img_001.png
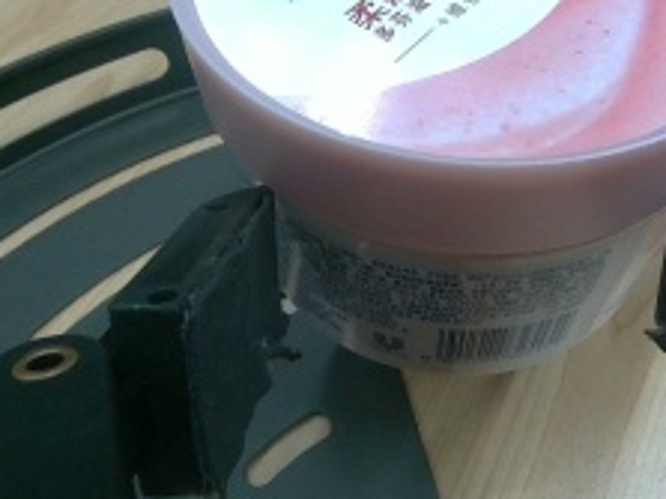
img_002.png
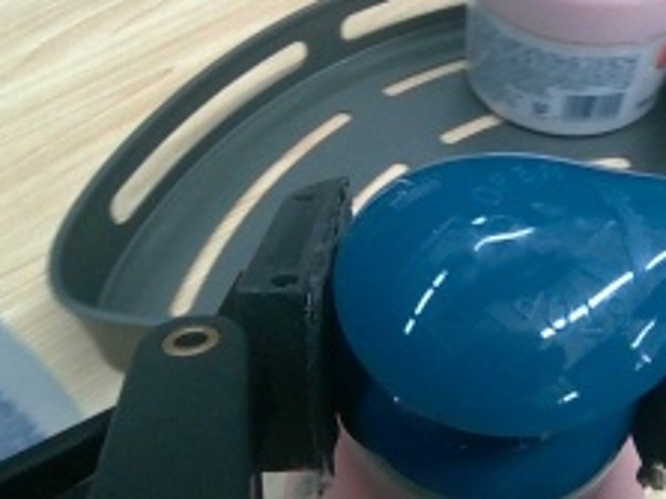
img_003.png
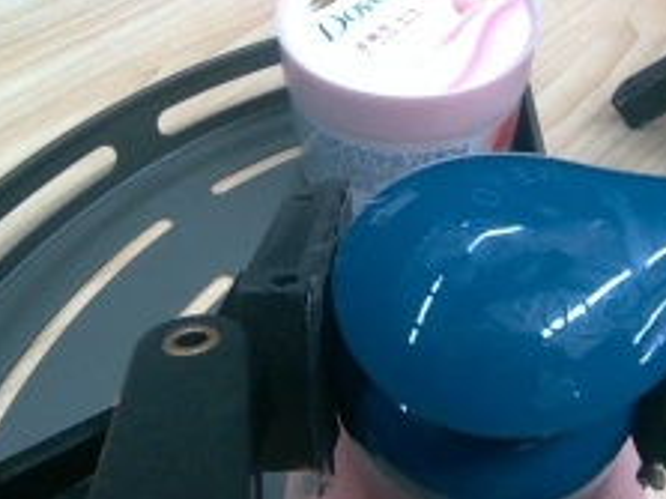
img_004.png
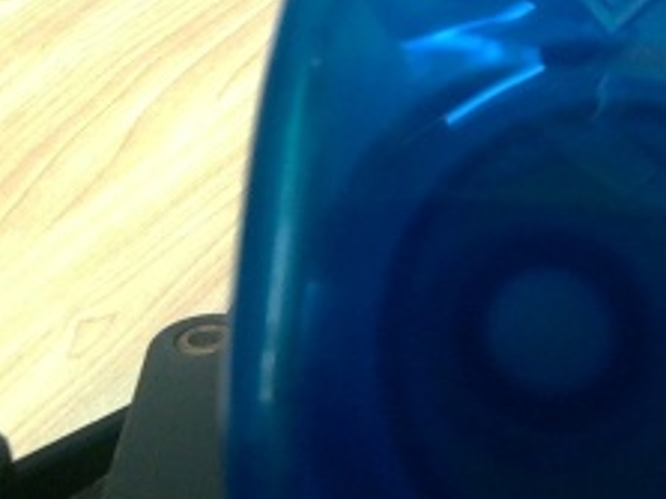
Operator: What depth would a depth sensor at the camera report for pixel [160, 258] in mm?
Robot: 256 mm
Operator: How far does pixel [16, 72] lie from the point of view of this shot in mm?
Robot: 303 mm
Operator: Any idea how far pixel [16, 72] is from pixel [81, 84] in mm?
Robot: 33 mm
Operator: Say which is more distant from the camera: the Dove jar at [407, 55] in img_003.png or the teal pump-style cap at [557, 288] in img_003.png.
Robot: the Dove jar
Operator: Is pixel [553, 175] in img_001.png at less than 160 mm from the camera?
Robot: yes
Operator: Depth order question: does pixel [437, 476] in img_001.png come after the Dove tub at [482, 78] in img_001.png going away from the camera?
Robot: yes
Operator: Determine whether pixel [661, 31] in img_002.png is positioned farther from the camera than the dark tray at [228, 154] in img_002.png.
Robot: no
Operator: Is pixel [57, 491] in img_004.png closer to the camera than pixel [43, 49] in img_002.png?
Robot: yes
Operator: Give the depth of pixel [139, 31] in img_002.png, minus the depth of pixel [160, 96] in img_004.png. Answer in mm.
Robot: 62 mm
